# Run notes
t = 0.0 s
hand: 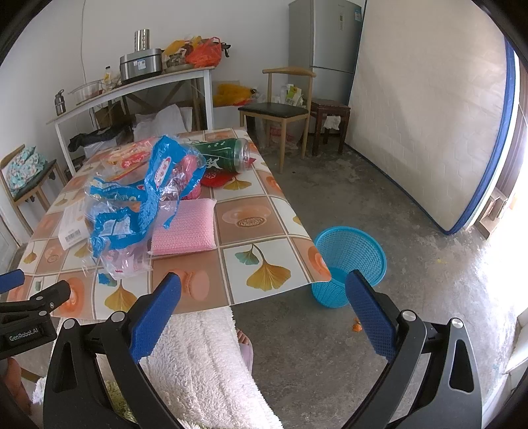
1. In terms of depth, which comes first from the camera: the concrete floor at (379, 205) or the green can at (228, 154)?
Of the concrete floor at (379, 205) and the green can at (228, 154), the lower depth value goes to the green can.
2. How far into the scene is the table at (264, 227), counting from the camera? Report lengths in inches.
The range from the camera to the table at (264, 227) is 11.3 in.
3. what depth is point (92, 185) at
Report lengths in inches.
Point (92, 185) appears at a camera distance of 8.8 in.
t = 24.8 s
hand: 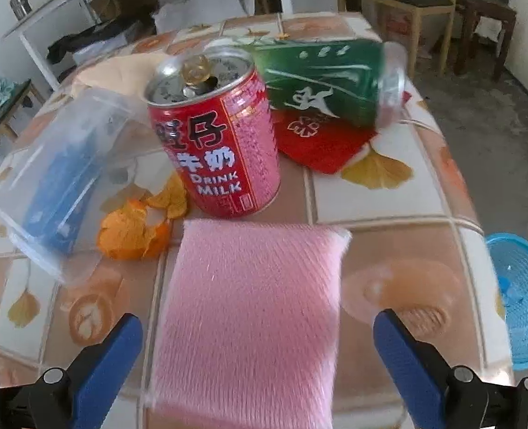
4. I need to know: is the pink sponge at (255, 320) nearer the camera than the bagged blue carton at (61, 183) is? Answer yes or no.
Yes.
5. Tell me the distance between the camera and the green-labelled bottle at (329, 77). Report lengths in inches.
Relative to the camera, the green-labelled bottle at (329, 77) sits at a depth of 6.7 in.
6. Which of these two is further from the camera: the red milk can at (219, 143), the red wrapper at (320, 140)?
Checking the red milk can at (219, 143) against the red wrapper at (320, 140), the farther from the camera turns out to be the red wrapper.
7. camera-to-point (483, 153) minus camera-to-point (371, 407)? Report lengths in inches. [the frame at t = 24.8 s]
Compared with point (371, 407), point (483, 153) is farther from the lens by 25.9 in.
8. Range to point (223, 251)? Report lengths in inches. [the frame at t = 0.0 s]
Looking through the camera, point (223, 251) is about 9.9 in away.
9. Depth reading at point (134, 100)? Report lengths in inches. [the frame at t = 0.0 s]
The distance from the camera to point (134, 100) is 58.7 in.
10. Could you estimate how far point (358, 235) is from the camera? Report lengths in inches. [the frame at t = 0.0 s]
Relative to the camera, point (358, 235) sits at a depth of 25.6 in.
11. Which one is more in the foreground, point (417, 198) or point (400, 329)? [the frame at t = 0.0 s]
Of point (417, 198) and point (400, 329), the one in front from the camera's view is point (400, 329).
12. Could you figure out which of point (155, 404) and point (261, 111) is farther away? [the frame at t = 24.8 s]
For point (155, 404) versus point (261, 111), the deeper object is point (261, 111).
